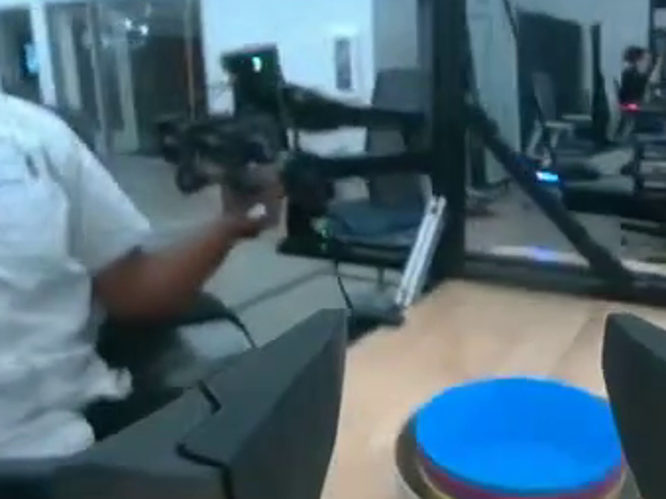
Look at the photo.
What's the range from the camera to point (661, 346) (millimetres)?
approximately 82 mm

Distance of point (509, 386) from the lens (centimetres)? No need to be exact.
approximately 40 cm

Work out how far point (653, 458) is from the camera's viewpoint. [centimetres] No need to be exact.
approximately 8 cm

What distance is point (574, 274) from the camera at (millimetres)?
approximately 746 mm

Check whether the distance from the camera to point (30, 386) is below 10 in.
no

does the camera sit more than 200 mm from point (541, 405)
yes

